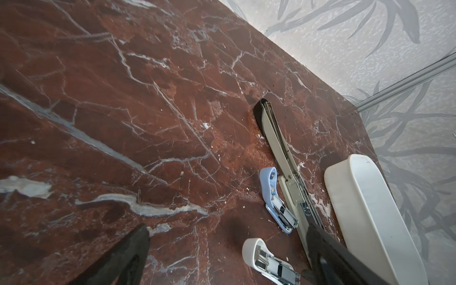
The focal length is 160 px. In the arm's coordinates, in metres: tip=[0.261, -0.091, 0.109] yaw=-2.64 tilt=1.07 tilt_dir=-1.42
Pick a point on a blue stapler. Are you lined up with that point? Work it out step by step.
Blue stapler: at (276, 207)
Where the gripper would land if it went straight down: (174, 235)
Offset right in the image ≈ 0.140 m
Offset up in the image ≈ 0.034 m
Image right, in the arm's axes = (cos(yaw), sin(yaw)) = (cos(-2.64), sin(-2.64)) = (-0.877, -0.481)
Image up, in the arm's axes = (-sin(yaw), cos(yaw)) = (0.481, -0.877)
Move = offset right × image right + offset up × image up = 0.140 × (-0.877, -0.481) + 0.034 × (0.481, -0.877) = (-0.106, -0.097) m
Goal = tip + move = (0.261, -0.091) + (-0.106, -0.097) = (0.155, -0.188) m
Length of the move = √((-0.106)² + (-0.097)²) = 0.144 m
Lined up (within 0.02 m)? 0.144 ≥ 0.02, so no
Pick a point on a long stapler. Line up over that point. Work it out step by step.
Long stapler: at (300, 203)
Where the gripper would land if it went straight down: (174, 235)
Offset right in the image ≈ 0.195 m
Offset up in the image ≈ 0.043 m
Image right, in the arm's axes = (cos(yaw), sin(yaw)) = (cos(-2.64), sin(-2.64)) = (-0.877, -0.481)
Image up, in the arm's axes = (-sin(yaw), cos(yaw)) = (0.481, -0.877)
Move = offset right × image right + offset up × image up = 0.195 × (-0.877, -0.481) + 0.043 × (0.481, -0.877) = (-0.150, -0.132) m
Goal = tip + move = (0.261, -0.091) + (-0.150, -0.132) = (0.111, -0.223) m
Length of the move = √((-0.150)² + (-0.132)²) = 0.200 m
Already lined up (within 0.02 m)? 0.200 ≥ 0.02, so no
